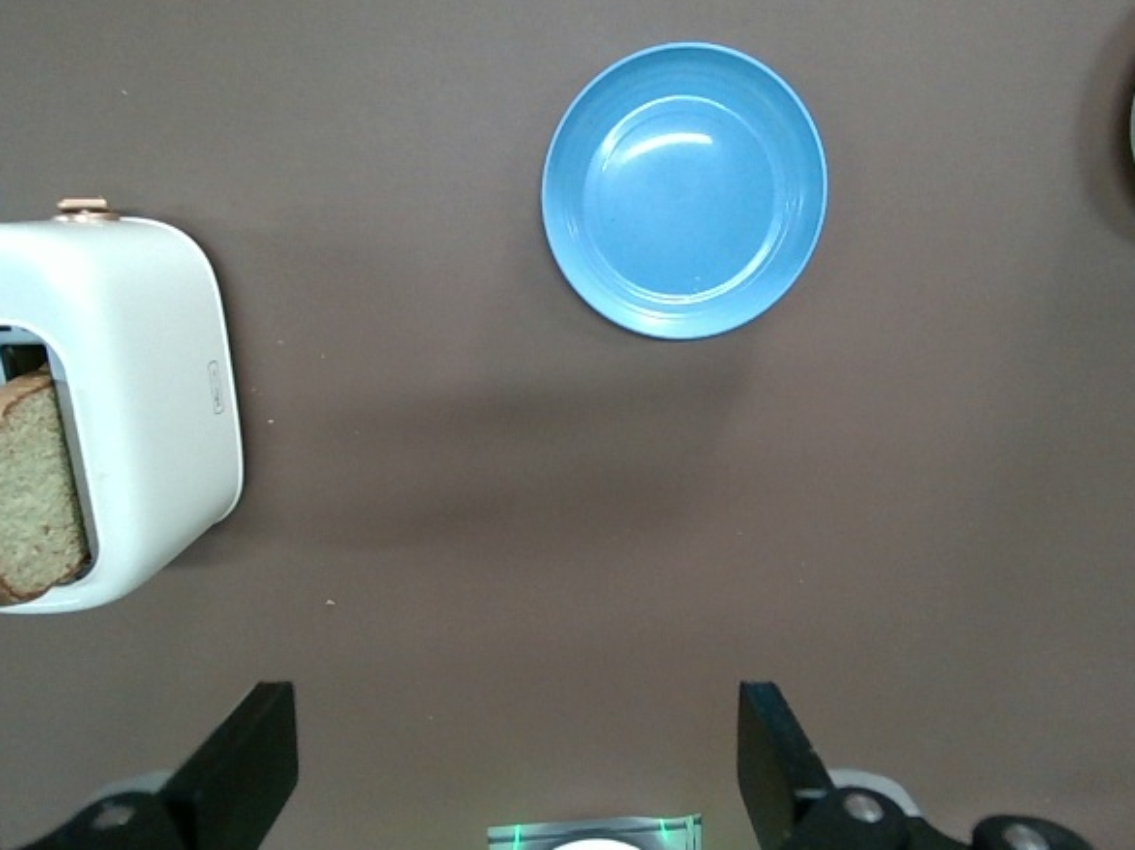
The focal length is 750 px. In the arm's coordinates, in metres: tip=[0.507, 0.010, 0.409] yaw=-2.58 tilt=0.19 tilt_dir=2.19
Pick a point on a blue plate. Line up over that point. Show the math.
Blue plate: at (684, 192)
Where the gripper would land: (547, 340)
Error right in the picture ≈ 0.103 m
Error up in the picture ≈ 0.105 m
Picture right, in the arm's axes = (cos(yaw), sin(yaw)) = (cos(-2.58), sin(-2.58)) = (-0.846, -0.533)
Picture up, in the arm's axes = (-sin(yaw), cos(yaw)) = (0.533, -0.846)
Move = error right · picture right + error up · picture up = 0.103 · (-0.846, -0.533) + 0.105 · (0.533, -0.846) = (-0.031, -0.144) m
New position = tip + move = (0.507, 0.010) + (-0.031, -0.144) = (0.476, -0.134) m
Distance to move = √((-0.031)² + (-0.144)²) = 0.147 m
Lined up to begin with (within 0.02 m)? 0.147 ≥ 0.02, so no
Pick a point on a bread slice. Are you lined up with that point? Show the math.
Bread slice: at (12, 525)
Where the gripper would land: (547, 340)
Error right in the picture ≈ -0.267 m
Error up in the picture ≈ -0.047 m
Picture right, in the arm's axes = (cos(yaw), sin(yaw)) = (cos(-2.58), sin(-2.58)) = (-0.846, -0.533)
Picture up, in the arm's axes = (-sin(yaw), cos(yaw)) = (0.533, -0.846)
Move = error right · picture right + error up · picture up = -0.267 · (-0.846, -0.533) + (-0.047) · (0.533, -0.846) = (0.201, 0.182) m
New position = tip + move = (0.507, 0.010) + (0.201, 0.182) = (0.708, 0.192) m
Distance to move = √(0.201² + 0.182²) = 0.271 m
Lined up (within 0.02 m)? 0.271 ≥ 0.02, so no
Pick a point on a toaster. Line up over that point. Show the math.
Toaster: at (103, 297)
Where the gripper would land: (547, 340)
Error right in the picture ≈ -0.240 m
Error up in the picture ≈ 0.059 m
Picture right, in the arm's axes = (cos(yaw), sin(yaw)) = (cos(-2.58), sin(-2.58)) = (-0.846, -0.533)
Picture up, in the arm's axes = (-sin(yaw), cos(yaw)) = (0.533, -0.846)
Move = error right · picture right + error up · picture up = -0.240 · (-0.846, -0.533) + 0.059 · (0.533, -0.846) = (0.234, 0.078) m
New position = tip + move = (0.507, 0.010) + (0.234, 0.078) = (0.741, 0.088) m
Distance to move = √(0.234² + 0.078²) = 0.247 m
Lined up to begin with (within 0.02 m)? 0.247 ≥ 0.02, so no
